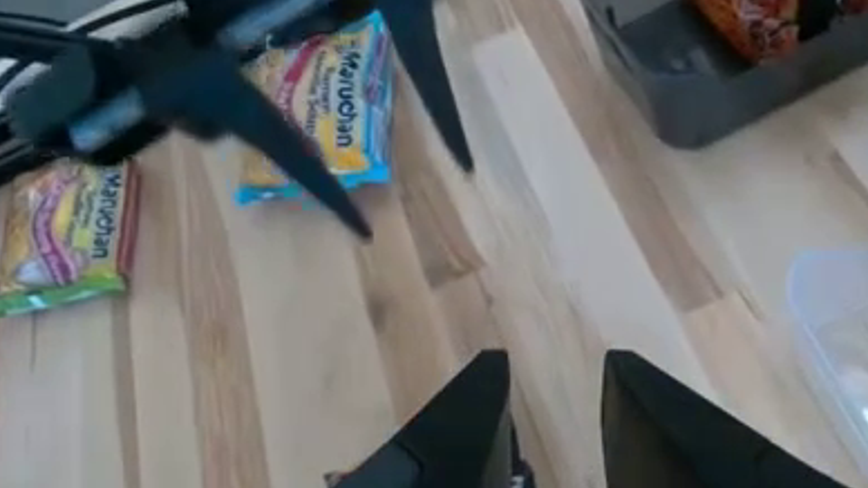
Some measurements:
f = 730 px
**Question:** Sideways distance, fingertips to the black box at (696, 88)?
**Answer:** right: 10.8 centimetres

**Question:** How far back from the lens is the black box?
**Answer:** 42.1 centimetres

